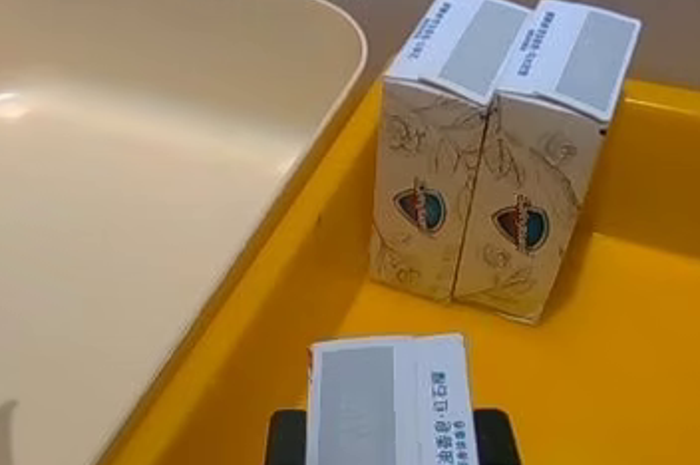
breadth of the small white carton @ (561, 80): 1.3 inches
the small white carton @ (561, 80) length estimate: 4.4 inches
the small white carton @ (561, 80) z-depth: 9.3 inches
